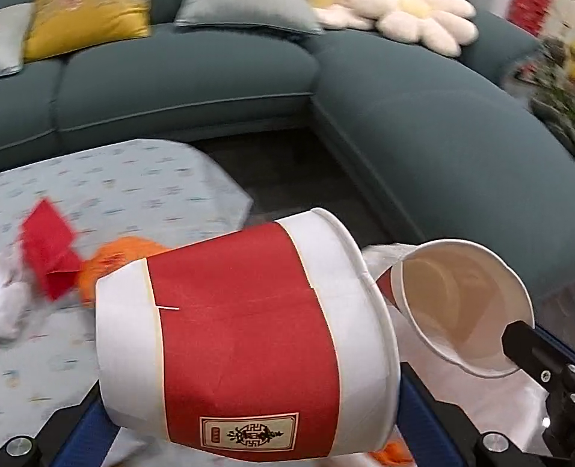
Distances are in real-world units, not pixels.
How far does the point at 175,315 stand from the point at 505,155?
81.1 cm

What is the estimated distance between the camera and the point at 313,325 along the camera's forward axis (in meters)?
0.10

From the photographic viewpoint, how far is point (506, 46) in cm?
113.3

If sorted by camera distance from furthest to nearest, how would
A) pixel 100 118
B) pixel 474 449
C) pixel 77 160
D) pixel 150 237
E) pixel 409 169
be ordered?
pixel 100 118
pixel 409 169
pixel 77 160
pixel 150 237
pixel 474 449

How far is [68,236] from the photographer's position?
297 millimetres

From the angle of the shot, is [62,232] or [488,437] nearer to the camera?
[488,437]

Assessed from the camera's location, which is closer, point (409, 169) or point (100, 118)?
point (409, 169)

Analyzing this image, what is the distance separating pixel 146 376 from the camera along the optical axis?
8.7 centimetres

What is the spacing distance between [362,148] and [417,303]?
67.3 centimetres

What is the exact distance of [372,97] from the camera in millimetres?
812

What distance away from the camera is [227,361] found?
0.09 meters

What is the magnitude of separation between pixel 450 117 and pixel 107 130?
805mm

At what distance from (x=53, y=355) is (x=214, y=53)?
85.0cm

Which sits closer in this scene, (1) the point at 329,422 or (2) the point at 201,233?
(1) the point at 329,422

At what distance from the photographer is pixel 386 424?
0.331 feet

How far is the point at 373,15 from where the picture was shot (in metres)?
1.20

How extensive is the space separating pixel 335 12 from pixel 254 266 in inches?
55.64

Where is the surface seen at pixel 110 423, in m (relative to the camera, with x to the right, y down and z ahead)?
(-0.052, 0.056, 0.090)

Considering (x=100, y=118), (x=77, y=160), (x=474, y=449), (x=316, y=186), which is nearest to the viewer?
(x=474, y=449)

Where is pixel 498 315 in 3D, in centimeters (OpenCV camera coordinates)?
(10.5, 3.8, 15.9)

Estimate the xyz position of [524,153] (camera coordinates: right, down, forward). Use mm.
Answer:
(553, -197, 724)

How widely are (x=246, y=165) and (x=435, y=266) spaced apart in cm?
109.3

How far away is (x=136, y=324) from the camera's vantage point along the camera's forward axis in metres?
0.09
